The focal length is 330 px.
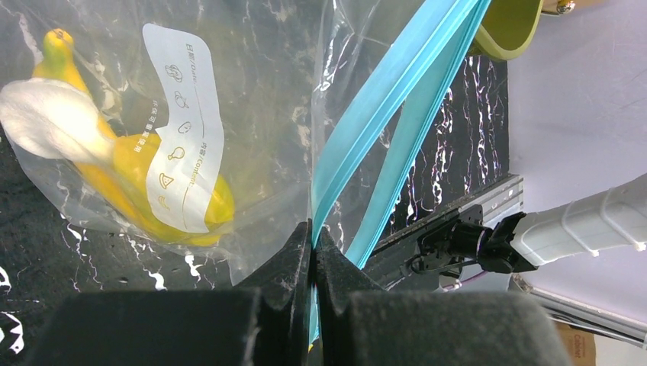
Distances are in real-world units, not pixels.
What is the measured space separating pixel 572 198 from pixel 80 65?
2.776 ft

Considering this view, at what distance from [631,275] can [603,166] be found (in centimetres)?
22.7

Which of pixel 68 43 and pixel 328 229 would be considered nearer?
pixel 68 43

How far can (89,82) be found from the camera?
0.839ft

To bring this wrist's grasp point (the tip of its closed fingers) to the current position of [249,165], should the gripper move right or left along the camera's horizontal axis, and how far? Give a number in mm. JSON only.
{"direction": "left", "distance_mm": 70}

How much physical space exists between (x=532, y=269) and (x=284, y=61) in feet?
1.47

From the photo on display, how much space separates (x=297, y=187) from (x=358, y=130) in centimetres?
28.9

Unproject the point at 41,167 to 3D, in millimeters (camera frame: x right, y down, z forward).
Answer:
(-208, -14, 246)

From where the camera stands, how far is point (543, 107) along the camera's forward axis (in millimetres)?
671

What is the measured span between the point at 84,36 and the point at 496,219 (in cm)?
75.0

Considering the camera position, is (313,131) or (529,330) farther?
(313,131)

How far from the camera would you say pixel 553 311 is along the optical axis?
75.1 centimetres

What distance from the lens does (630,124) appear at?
22.73 inches

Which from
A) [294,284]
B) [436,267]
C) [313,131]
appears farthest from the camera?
[436,267]

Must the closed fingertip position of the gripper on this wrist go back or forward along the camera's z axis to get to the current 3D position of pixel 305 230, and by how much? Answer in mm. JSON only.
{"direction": "back", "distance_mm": 24}

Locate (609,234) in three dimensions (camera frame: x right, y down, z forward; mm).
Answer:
(326, 54, 364)

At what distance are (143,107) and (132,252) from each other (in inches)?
5.00

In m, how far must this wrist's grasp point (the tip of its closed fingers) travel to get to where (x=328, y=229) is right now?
0.28

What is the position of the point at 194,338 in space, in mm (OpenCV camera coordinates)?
(-12, 14, 31)

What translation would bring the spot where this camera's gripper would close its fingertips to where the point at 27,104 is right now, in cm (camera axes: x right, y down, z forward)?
(-18.3, -7.1, 5.8)

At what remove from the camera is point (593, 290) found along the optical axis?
703 millimetres

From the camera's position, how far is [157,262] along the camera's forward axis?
30.4 cm

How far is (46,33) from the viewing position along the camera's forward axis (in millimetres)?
240

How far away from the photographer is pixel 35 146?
23.2cm

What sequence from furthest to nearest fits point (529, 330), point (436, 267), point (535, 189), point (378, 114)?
point (535, 189) → point (436, 267) → point (378, 114) → point (529, 330)

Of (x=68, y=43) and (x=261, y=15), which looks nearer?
(x=68, y=43)

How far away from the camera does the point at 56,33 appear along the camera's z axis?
242mm
